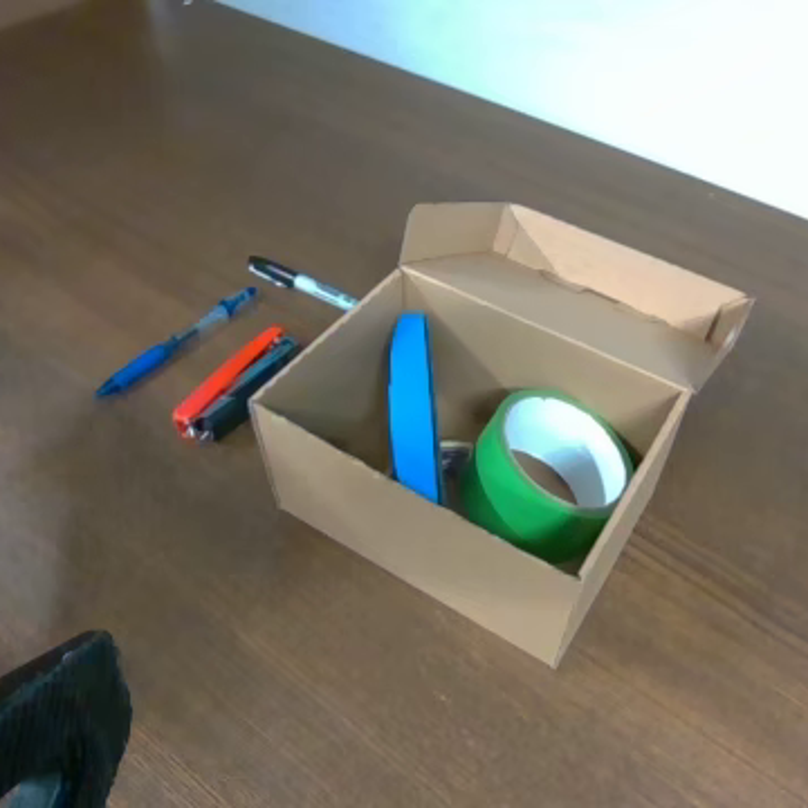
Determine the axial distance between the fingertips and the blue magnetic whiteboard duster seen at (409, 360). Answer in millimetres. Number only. 318
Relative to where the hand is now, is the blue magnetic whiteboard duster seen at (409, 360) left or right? left
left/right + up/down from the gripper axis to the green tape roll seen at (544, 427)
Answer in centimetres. right: 4 / down: 13
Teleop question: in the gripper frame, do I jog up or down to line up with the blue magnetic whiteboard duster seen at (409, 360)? down
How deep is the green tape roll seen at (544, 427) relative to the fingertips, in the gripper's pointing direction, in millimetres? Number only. 325
